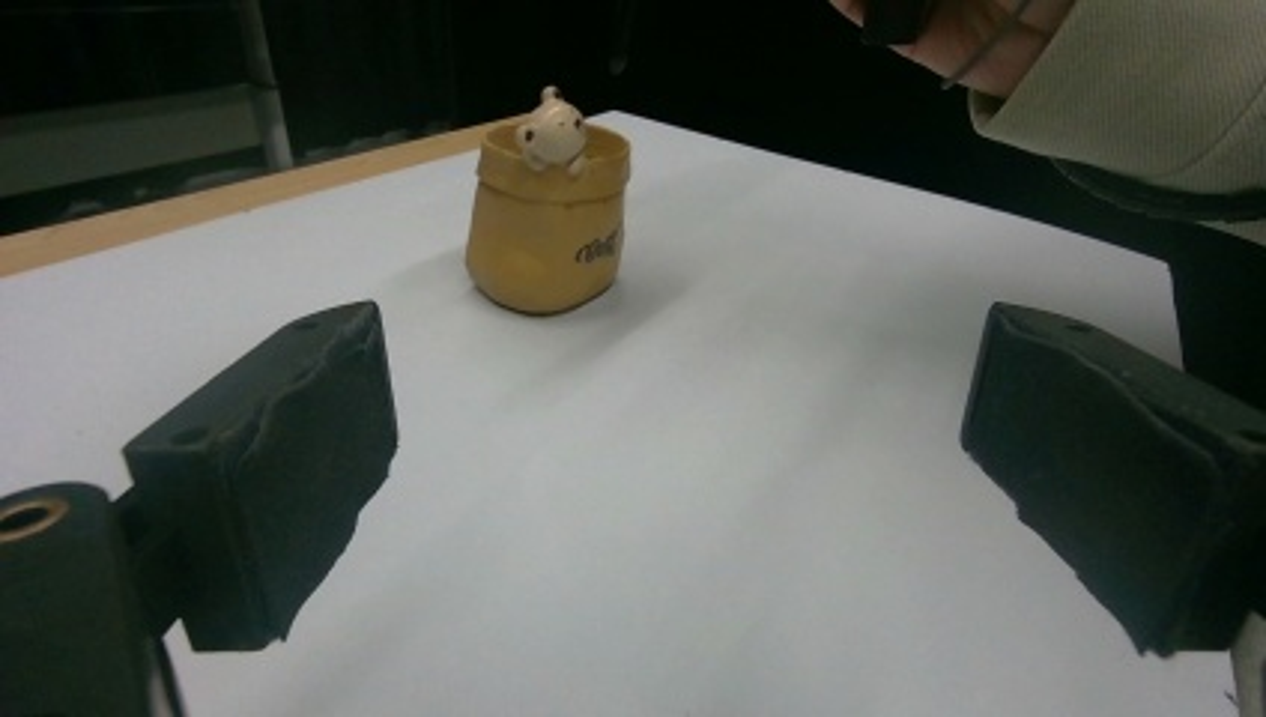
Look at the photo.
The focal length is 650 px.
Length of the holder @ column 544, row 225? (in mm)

102 mm

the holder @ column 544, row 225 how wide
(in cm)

7.1 cm

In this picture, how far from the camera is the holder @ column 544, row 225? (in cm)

30.5 cm

